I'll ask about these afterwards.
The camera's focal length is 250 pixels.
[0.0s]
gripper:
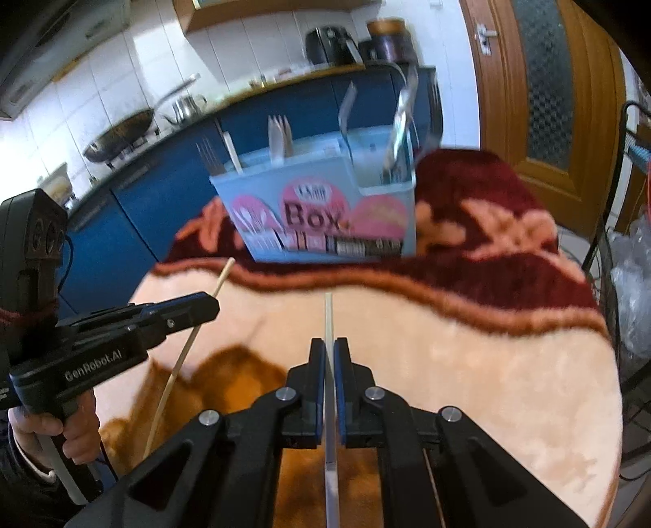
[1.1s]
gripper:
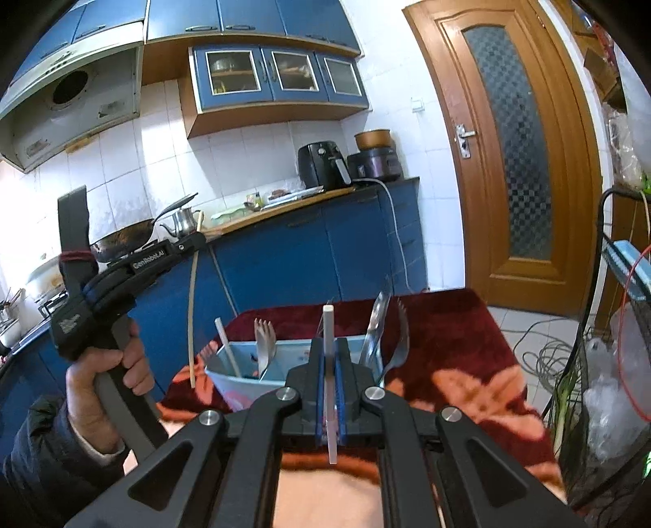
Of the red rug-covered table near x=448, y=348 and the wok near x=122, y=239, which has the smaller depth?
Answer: red rug-covered table
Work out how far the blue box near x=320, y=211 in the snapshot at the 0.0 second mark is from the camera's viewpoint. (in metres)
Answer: 0.209
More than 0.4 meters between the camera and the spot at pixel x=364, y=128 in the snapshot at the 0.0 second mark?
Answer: yes
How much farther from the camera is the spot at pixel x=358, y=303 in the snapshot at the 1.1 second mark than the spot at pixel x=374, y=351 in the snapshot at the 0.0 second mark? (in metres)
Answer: 0.362
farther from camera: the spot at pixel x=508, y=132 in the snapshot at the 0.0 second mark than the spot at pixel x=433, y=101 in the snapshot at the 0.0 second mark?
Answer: yes
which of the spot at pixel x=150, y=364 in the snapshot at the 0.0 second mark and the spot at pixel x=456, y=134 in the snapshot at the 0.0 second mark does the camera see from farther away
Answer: spot at pixel x=456, y=134 in the snapshot at the 0.0 second mark
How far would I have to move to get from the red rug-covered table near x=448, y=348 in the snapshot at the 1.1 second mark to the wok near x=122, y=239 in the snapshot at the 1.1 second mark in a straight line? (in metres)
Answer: 0.969
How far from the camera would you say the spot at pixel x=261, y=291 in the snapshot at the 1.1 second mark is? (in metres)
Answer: 0.881
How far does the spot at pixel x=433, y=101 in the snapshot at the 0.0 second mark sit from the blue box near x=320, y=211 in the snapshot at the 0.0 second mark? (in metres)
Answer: 0.136
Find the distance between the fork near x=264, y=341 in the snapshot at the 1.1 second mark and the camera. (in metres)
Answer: 0.263
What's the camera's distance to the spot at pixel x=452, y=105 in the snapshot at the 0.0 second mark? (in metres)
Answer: 1.043
